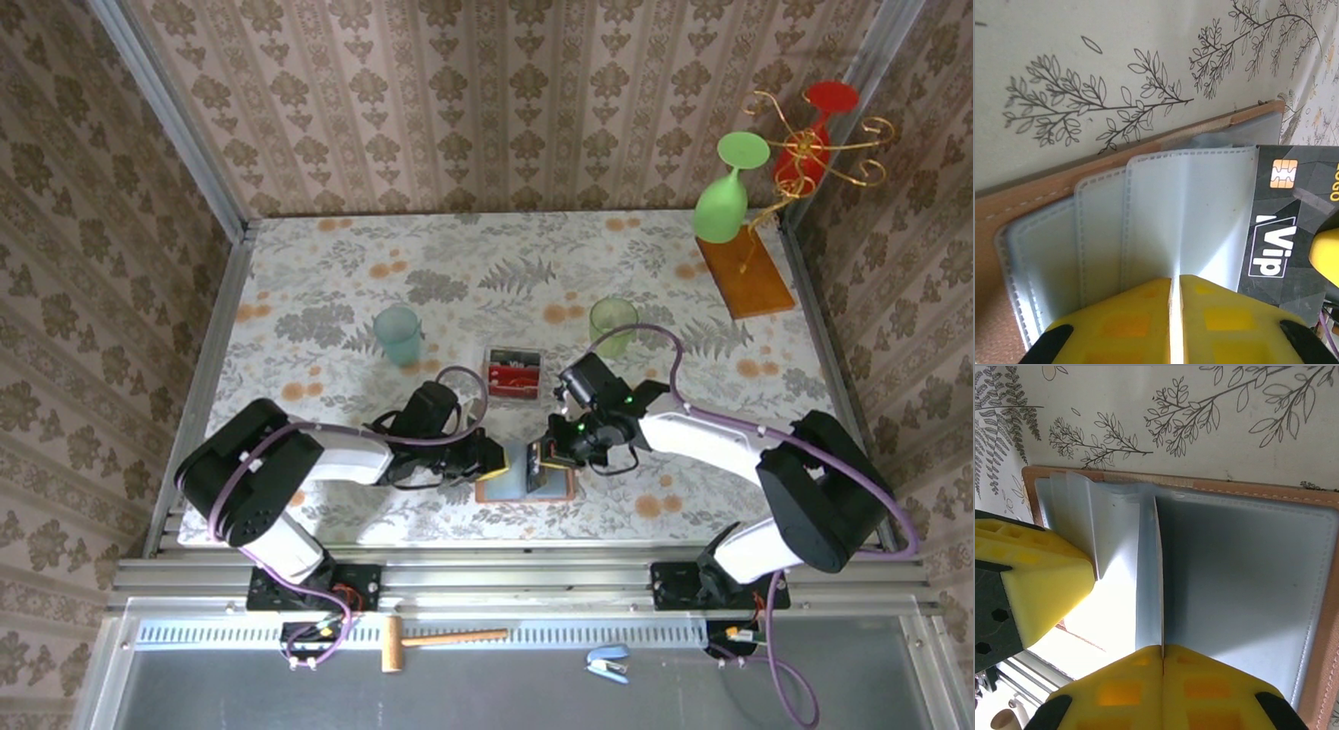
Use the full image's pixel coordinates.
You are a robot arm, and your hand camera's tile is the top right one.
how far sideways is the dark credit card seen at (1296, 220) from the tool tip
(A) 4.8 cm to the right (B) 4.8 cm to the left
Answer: A
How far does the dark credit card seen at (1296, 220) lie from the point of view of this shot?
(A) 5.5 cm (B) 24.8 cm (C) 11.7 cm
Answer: C
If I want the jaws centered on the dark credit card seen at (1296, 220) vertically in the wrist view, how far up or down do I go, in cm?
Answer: 0.7 cm up
